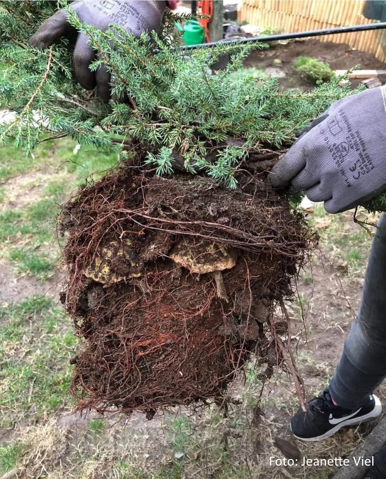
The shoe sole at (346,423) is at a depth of 1.6 m.
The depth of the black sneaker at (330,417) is 1.6 m.
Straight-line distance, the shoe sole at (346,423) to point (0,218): 1.5 m.
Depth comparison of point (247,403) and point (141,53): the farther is point (247,403).
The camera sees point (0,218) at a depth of 2.4 m.
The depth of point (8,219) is 2.4 m.
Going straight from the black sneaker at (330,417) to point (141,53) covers 1.0 m.
